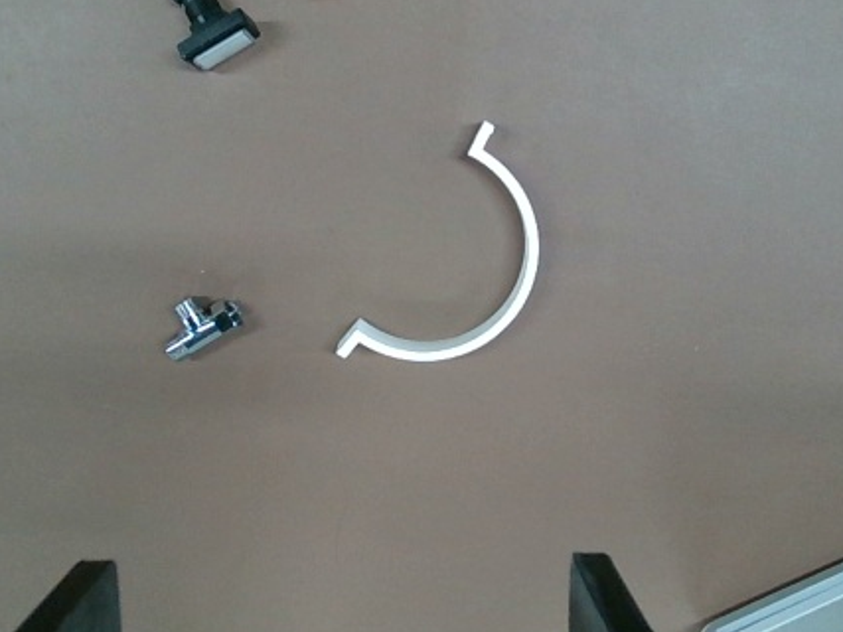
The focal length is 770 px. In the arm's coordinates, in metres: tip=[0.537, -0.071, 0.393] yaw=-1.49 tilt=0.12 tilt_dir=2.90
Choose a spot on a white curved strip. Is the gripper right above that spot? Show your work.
White curved strip: pixel (415, 350)
Where the gripper would land: (403, 261)
Offset right in the picture ≈ 0.008 m
Offset up in the picture ≈ -0.061 m
Picture right, in the arm's axes = (cos(yaw), sin(yaw)) = (cos(-1.49), sin(-1.49)) = (0.081, -0.997)
Picture up, in the arm's axes = (-sin(yaw), cos(yaw)) = (0.997, 0.081)
Move = offset right × picture right + offset up × picture up = 0.008 × (0.081, -0.997) + (-0.061) × (0.997, 0.081) = (-0.060, -0.013) m
Goal = tip + move = (0.537, -0.071) + (-0.060, -0.013) = (0.477, -0.084) m
Length of the move = √((-0.060)² + (-0.013)²) = 0.061 m
Lined up (within 0.02 m)? 0.061 ≥ 0.02, so no
